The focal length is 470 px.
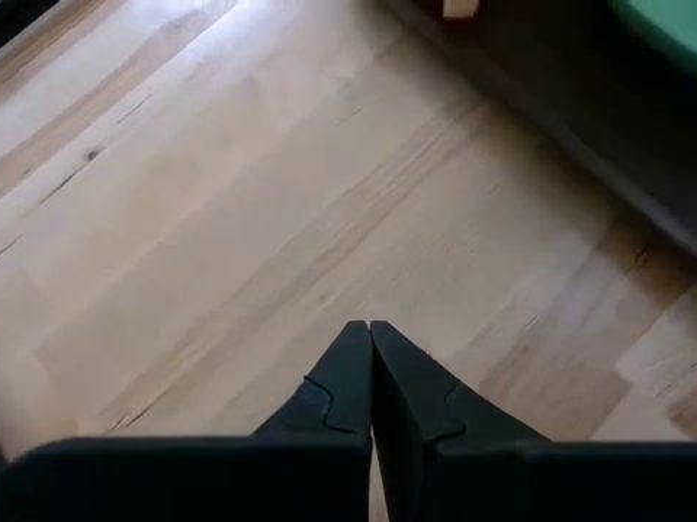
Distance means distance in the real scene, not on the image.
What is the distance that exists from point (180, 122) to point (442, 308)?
0.548 ft

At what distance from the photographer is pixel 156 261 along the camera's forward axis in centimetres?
22.5

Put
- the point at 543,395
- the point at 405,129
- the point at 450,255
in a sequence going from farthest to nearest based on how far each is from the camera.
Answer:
1. the point at 405,129
2. the point at 450,255
3. the point at 543,395

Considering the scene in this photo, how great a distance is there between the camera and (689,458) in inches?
1.38

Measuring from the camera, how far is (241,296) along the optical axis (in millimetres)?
215

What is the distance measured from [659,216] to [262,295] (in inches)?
6.66

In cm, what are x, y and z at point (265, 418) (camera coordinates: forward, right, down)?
(19.7, -3.6, 6.7)

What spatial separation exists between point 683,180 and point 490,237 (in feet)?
0.28

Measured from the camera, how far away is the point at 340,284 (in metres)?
0.21

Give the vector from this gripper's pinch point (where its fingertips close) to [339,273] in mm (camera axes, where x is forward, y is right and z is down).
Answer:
(104, -11, -14)

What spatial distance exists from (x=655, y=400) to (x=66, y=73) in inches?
13.36

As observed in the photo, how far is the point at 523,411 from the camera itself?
188mm

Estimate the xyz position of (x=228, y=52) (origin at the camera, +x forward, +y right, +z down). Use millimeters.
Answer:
(260, -67, -116)

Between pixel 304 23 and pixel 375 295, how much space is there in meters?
0.16

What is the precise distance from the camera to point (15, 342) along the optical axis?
22.0 centimetres

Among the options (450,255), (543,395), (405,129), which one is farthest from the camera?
(405,129)

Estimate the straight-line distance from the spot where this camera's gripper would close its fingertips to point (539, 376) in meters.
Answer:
0.11

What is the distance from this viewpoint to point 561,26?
23.7cm

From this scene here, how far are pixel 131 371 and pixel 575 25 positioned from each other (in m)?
0.27

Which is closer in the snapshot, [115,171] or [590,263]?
[590,263]

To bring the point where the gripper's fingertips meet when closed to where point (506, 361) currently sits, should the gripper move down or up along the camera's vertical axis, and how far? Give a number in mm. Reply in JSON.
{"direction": "down", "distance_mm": 21}

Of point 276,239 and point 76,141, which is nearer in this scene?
point 276,239

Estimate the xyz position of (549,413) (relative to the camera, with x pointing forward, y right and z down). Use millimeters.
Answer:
(187, 79, 60)

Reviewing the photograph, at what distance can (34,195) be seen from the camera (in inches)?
9.63

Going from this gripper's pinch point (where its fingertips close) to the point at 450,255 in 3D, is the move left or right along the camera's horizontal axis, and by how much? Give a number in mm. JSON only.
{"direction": "right", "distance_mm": 39}

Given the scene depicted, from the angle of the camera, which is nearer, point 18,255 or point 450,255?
point 450,255

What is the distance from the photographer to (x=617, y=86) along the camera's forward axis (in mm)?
224
